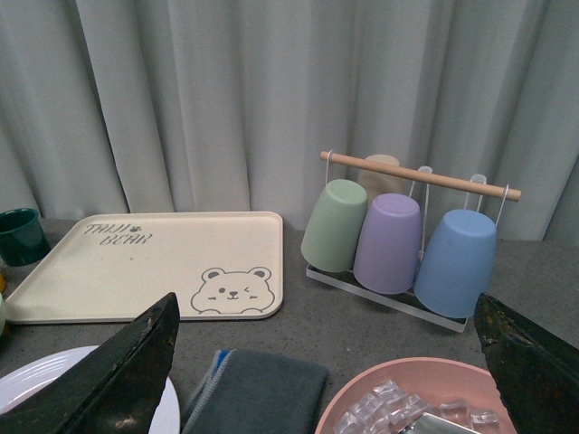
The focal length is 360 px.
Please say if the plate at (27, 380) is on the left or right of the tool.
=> I'd say left.
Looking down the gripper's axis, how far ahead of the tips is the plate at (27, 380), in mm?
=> Approx. 162 mm.
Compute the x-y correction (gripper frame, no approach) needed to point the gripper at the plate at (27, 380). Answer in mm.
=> Shift 282 mm left and 260 mm down.
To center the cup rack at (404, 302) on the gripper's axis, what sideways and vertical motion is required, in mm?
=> Move 143 mm right and 262 mm down.
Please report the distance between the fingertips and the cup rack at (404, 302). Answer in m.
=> I'd put it at 0.412 m.
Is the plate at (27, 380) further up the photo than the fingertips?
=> No.
